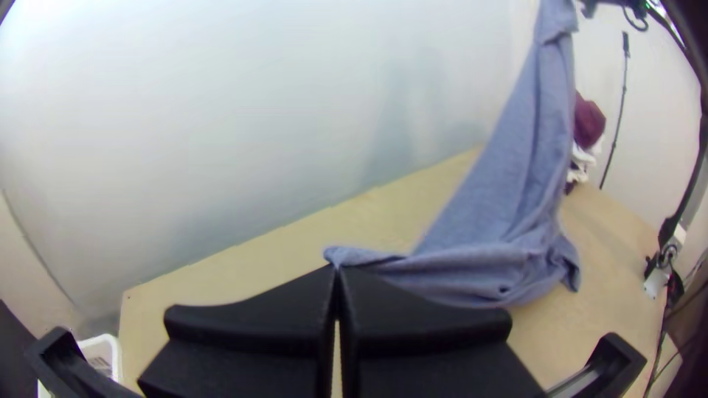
- how far away is the point at 386,159 from the camera in this shot
Measure in millimetres.
- 733 mm
- how far away is the point at 316,221 from the camera in this shot
Measure in millimetres.
- 526 mm
- how far away is the point at 363,163 from the camera in this shot
Measure in millimetres.
- 701 mm
- how far away is the point at 136,121 from the camera in this shot
Measure in millimetres.
- 390 mm
- how far away is the point at 254,250 from the camera in this shot
Measure in millimetres.
- 477 mm
- how far away is the point at 155,253 from the camera in this shot
Measure in millimetres.
- 532 mm
- What is the direct line distance between the point at 386,159 and the point at 155,253, in millimetres?
- 698 mm
- Say the depth of the point at 214,301. Measure in millimetres.
- 379 mm
